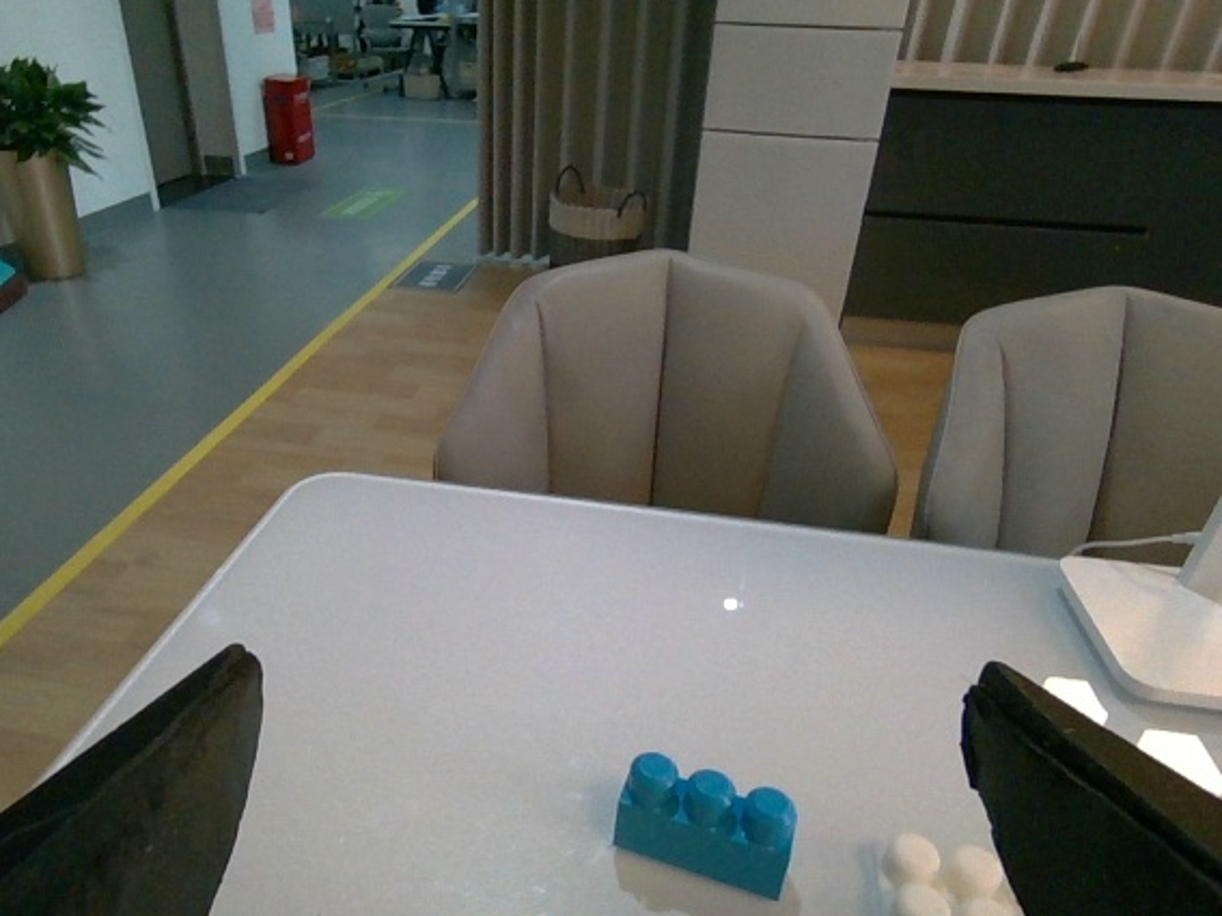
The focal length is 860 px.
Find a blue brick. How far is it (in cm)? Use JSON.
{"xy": [727, 835], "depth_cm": 44.8}
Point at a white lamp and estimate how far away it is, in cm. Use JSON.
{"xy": [1151, 617], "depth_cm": 67.1}
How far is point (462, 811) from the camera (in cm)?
51.1
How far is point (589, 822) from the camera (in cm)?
50.4
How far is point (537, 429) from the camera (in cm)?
87.8
